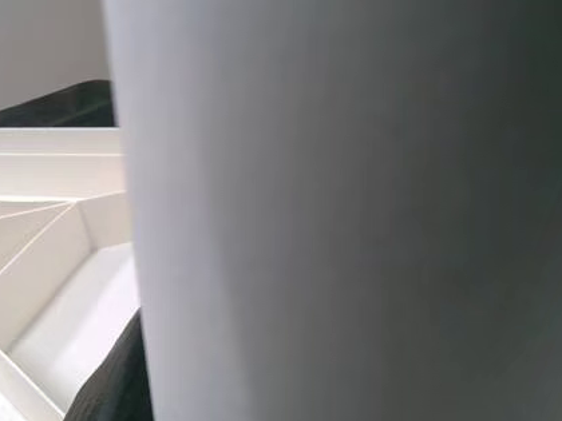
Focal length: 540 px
the surface at 344,95 range from camera (cm) = 4.6
viewer distance to the surface at 452,213 (cm) = 4.8
distance from camera to the surface at 376,324 (cm) = 5.2
the surface at 246,207 range from camera (cm) = 5.0
